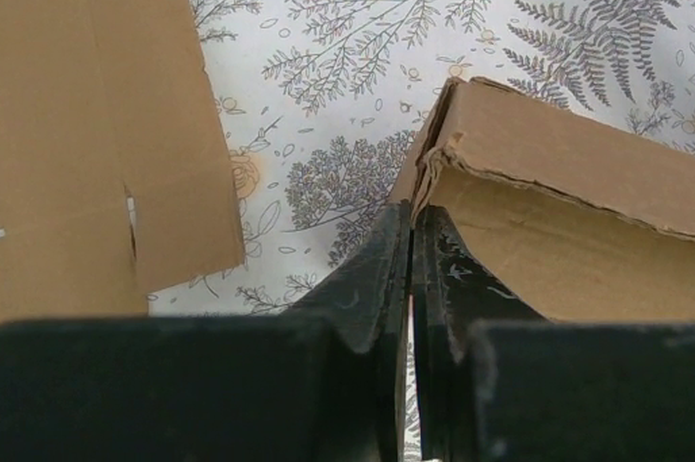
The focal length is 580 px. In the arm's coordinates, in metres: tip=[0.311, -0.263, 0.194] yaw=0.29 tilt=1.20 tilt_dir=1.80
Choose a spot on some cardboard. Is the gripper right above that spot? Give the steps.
Cardboard: pixel (33, 108)
Going straight down, the gripper lands at: (370, 281)
Offset right in the image ≈ -0.188 m
Offset up in the image ≈ 0.088 m
Image right, in the arm's axes = (cos(yaw), sin(yaw)) = (cos(0.29), sin(0.29)) = (0.958, 0.286)
Image up, in the arm's axes = (-sin(yaw), cos(yaw)) = (-0.286, 0.958)
Move = offset right × image right + offset up × image up = -0.188 × (0.958, 0.286) + 0.088 × (-0.286, 0.958) = (-0.205, 0.031) m
New position = tip + move = (0.311, -0.263) + (-0.205, 0.031) = (0.106, -0.232) m
Length of the move = √((-0.205)² + 0.031²) = 0.207 m
Lined up (within 0.02 m)? 0.207 ≥ 0.02, so no
